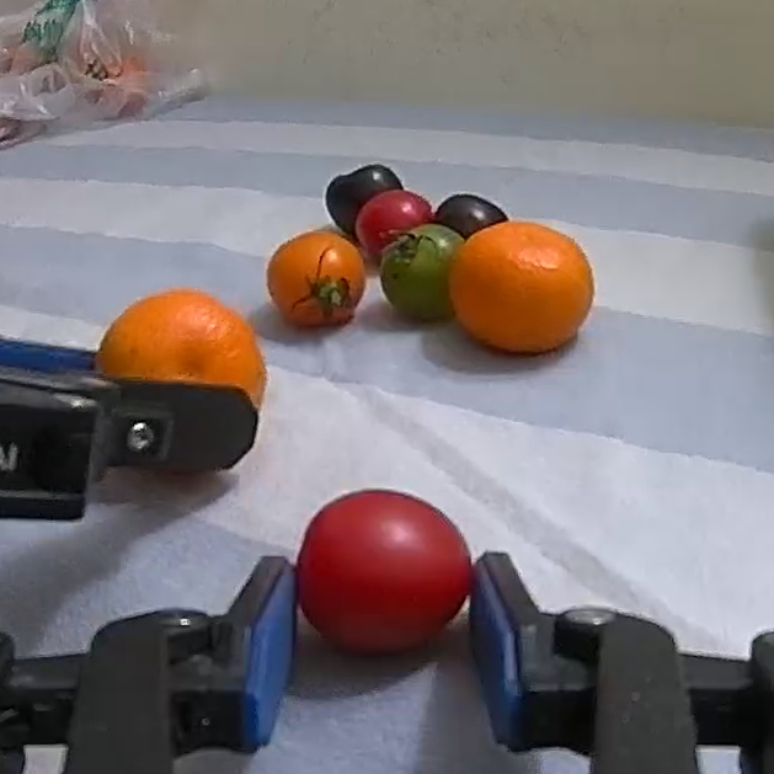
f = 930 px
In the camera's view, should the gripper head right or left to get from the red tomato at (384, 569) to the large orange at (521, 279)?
right
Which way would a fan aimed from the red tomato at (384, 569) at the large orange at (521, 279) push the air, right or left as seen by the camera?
right
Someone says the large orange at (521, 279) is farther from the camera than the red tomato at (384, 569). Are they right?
yes
